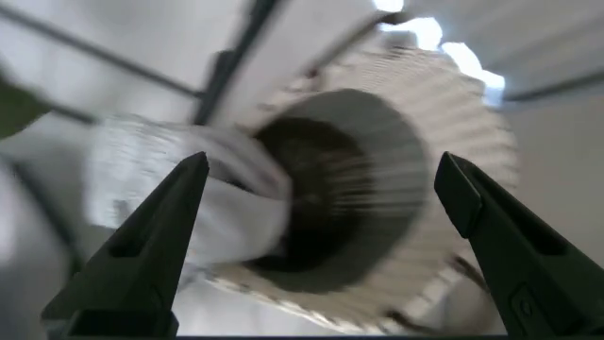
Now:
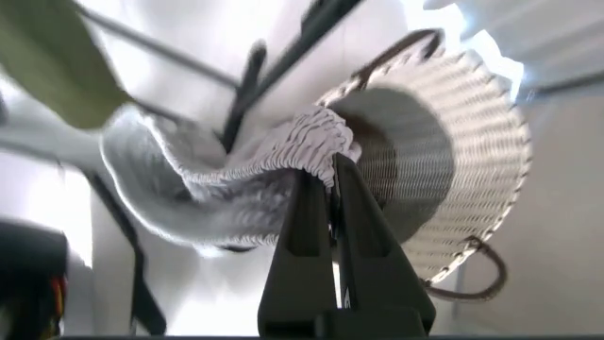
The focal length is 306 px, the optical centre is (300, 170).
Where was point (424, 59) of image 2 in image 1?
[388, 54]
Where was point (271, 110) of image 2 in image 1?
[235, 122]
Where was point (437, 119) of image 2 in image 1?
[411, 126]
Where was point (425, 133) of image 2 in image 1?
[399, 142]
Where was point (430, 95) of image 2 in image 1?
[402, 99]
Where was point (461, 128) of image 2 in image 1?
[438, 135]
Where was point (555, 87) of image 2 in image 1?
[532, 93]
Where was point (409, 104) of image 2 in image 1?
[379, 108]
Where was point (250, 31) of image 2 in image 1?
[211, 37]
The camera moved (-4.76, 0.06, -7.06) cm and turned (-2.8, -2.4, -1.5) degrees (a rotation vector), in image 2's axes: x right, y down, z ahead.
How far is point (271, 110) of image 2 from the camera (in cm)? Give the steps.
Match in image 1: (235, 122)
Lens distortion: small
With the camera's turn undone = (235, 122) rotated by (2.8, 2.4, 1.5) degrees = (249, 105)
Parallax in x = 249 - 271 = -22 px
Pixels from centre = 249 - 300 = -51 px
Depth = (focal length · move right - pixels from centre · move ahead) / parallax = (306 · (-4.76) - (-51) · (-7.06)) / (-22) = (-1456.56 - 360.06) / (-22) = -1816.62 / (-22) = 82.6 cm
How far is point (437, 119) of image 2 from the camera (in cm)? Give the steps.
Match in image 1: (411, 126)
Lens distortion: small
With the camera's turn undone = (411, 126) rotated by (2.8, 2.4, 1.5) degrees = (428, 113)
Parallax in x = 428 - 437 = -9 px, too small to triangulate
Depth ≈ 64.4 cm
